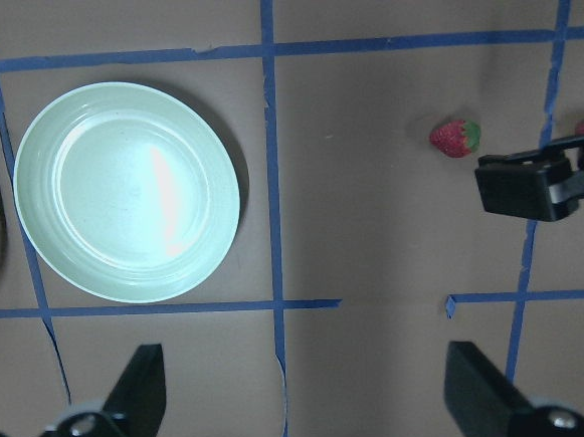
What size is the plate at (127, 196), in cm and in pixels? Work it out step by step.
True size ≈ 19.7 cm
Edges: (14, 192), (238, 192)
Size in pixels = 238 − 14 = 224 px
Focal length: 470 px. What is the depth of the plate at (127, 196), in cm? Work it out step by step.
Distance = focal length × true size ÷ size in pixels = 470 × 19.7 ÷ 224 = 41.3 cm
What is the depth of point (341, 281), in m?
0.462
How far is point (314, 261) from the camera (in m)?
0.456
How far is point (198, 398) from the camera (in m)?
0.514
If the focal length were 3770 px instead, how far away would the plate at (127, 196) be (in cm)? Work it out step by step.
Distance = focal length × true size ÷ size in pixels = 3770 × 19.7 ÷ 224 = 331.6 cm
